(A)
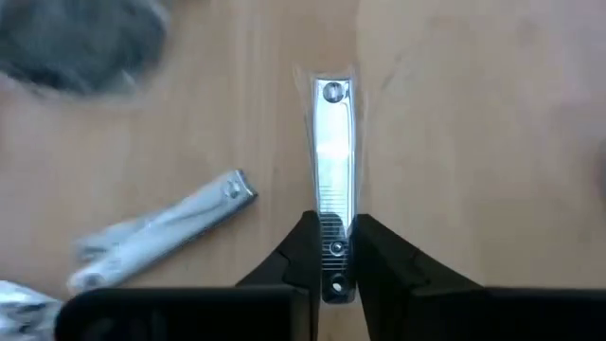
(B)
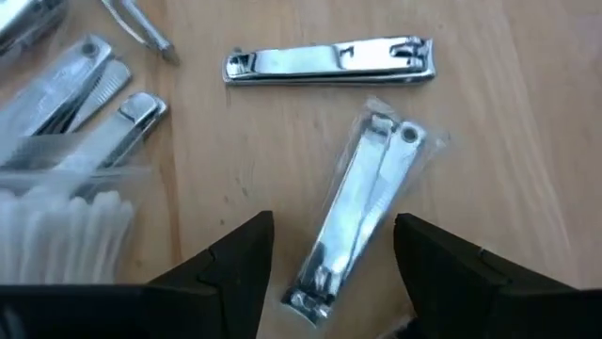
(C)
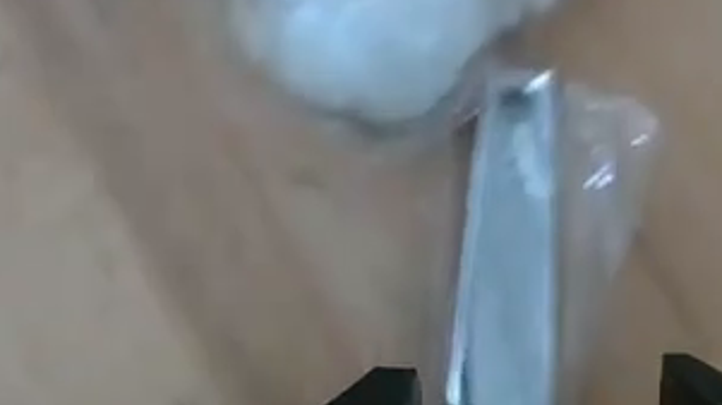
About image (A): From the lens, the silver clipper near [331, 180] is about 9.8 centimetres away.
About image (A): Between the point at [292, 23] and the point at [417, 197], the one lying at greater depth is the point at [292, 23].
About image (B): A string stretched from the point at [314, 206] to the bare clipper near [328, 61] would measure 5.3 centimetres.
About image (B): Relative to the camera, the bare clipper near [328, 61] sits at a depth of 11.1 centimetres.
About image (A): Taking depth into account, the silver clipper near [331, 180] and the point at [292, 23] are 14.0 centimetres apart.
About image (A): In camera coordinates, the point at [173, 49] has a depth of 17.9 centimetres.
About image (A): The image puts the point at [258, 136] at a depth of 15.9 centimetres.
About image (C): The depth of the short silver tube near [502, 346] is 11.3 centimetres.
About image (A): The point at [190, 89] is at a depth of 16.9 centimetres.
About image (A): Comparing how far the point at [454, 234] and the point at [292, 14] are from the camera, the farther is the point at [292, 14].
